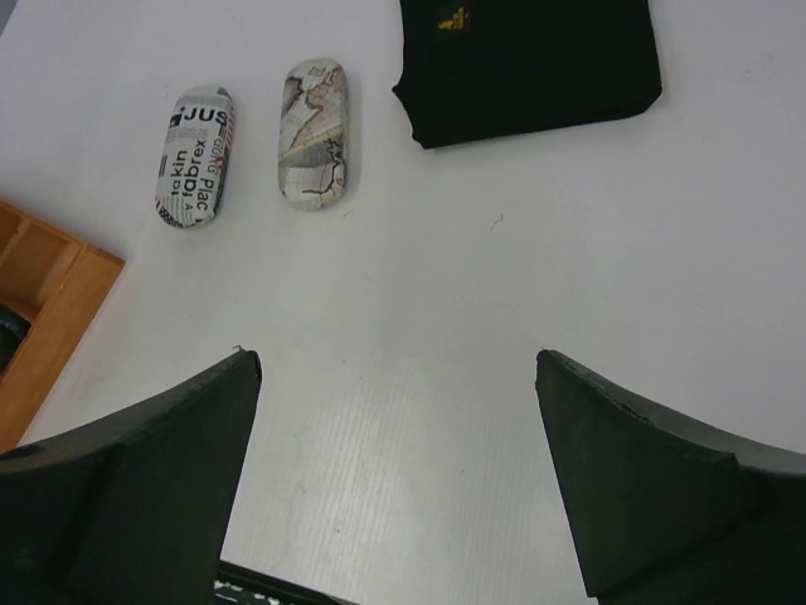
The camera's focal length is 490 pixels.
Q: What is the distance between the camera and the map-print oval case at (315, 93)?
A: 45.5 centimetres
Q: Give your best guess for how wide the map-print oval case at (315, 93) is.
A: 6.0 centimetres
